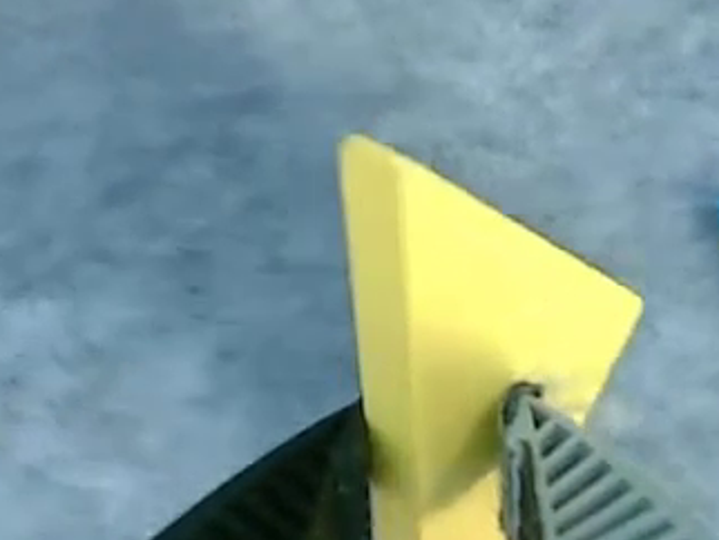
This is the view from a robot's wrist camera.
Which is nearer to us in this shot, the surface at (106, 492) or the surface at (246, 152)?
=> The surface at (246, 152).
Please report the distance between the lens and the surface at (621, 447). I need it in cm.
=> 15.6 cm.
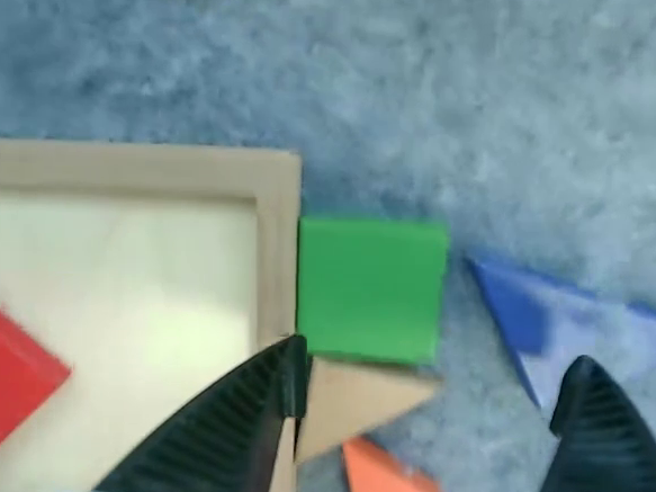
Which is nearer to us in this shot, the surface at (8, 12) or the surface at (482, 488)?
=> The surface at (8, 12).
Please report the distance between the lens and the tan triangle @ (359, 396). I need it in cm.
=> 13.1 cm.
